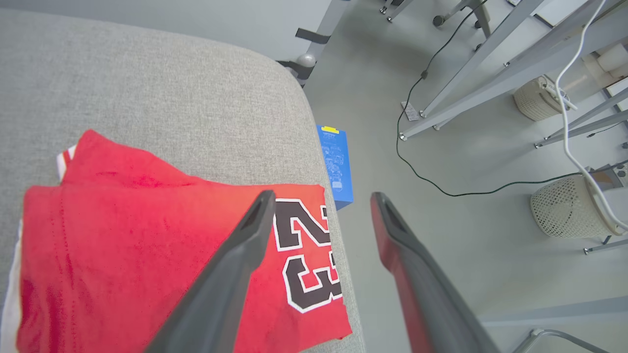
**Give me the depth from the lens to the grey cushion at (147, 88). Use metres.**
0.220 m

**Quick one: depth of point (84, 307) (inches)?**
5.0 in

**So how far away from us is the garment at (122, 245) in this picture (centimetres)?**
14.3 cm

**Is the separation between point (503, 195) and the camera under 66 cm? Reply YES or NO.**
NO

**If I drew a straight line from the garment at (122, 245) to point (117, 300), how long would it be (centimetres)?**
3.1 cm

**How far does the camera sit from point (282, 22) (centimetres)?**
45.7 cm

